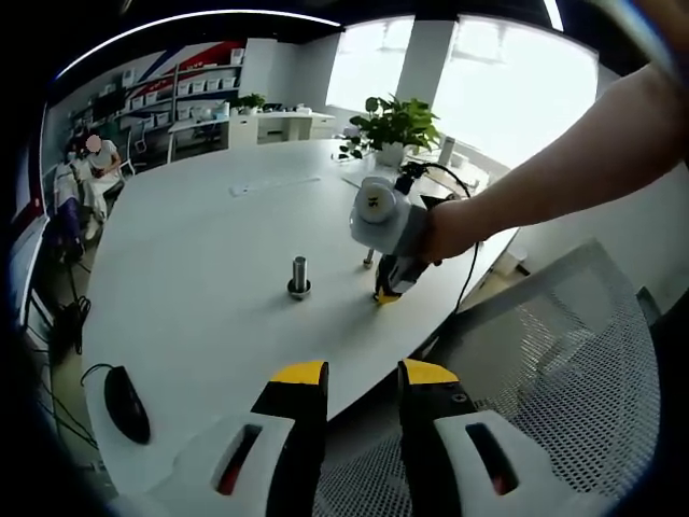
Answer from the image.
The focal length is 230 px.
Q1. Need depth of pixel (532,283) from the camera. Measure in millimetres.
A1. approximately 299 mm

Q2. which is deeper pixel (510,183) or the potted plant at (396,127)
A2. the potted plant at (396,127)

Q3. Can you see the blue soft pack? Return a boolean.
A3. false

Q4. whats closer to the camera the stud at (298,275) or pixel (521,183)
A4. pixel (521,183)

